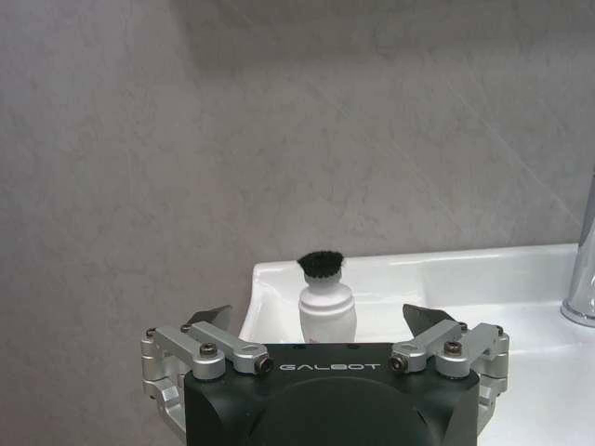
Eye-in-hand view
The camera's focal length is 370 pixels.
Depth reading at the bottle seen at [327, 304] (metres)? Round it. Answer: Approx. 0.25 m
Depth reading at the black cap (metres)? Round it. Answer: Approx. 0.25 m
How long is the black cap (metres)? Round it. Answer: Approx. 0.03 m
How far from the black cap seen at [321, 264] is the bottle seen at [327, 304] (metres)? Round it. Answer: Approx. 0.03 m
